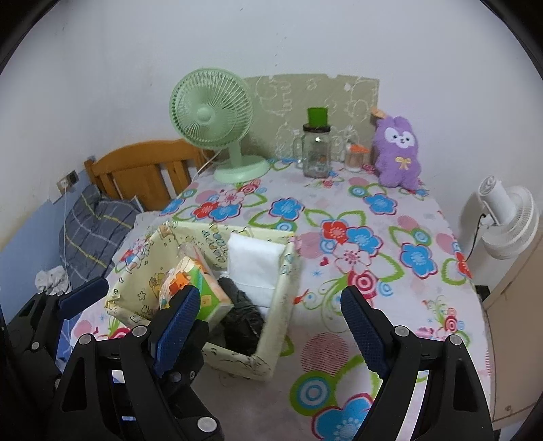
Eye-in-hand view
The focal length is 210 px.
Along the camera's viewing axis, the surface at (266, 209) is 17.9in out.
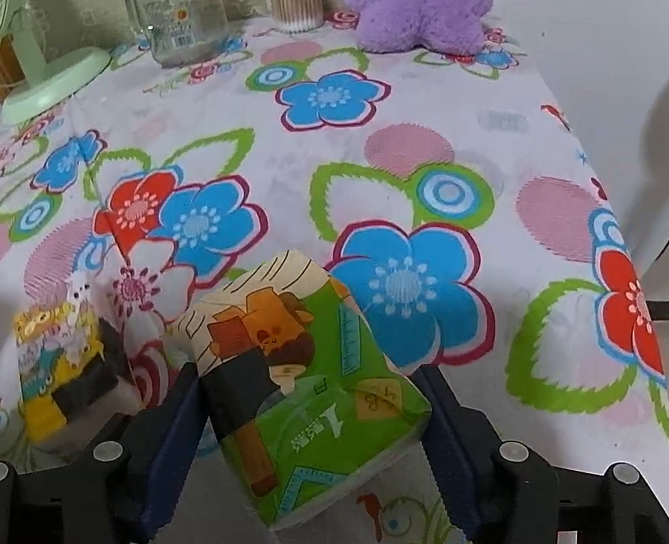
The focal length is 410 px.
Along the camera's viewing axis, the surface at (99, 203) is 9.2in out.
